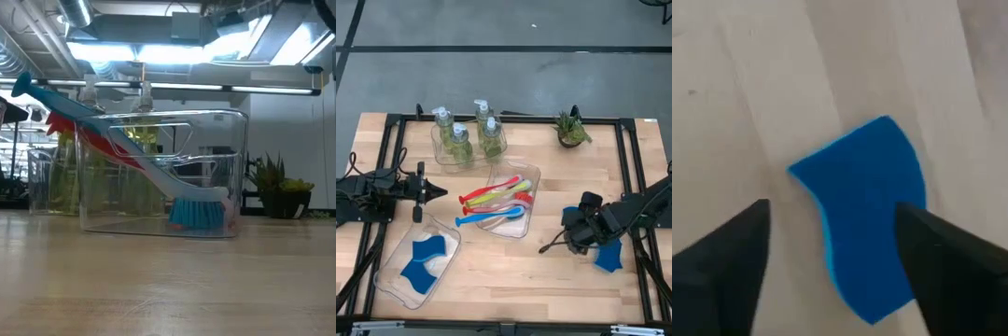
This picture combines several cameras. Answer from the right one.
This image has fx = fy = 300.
In the left-right direction, the blue sponge at [868, 210] is displaced from the claw by 2.5 centimeters right.
The approach-axis offset between the TCP and the blue sponge at [868, 210] is 5.7 centimeters.
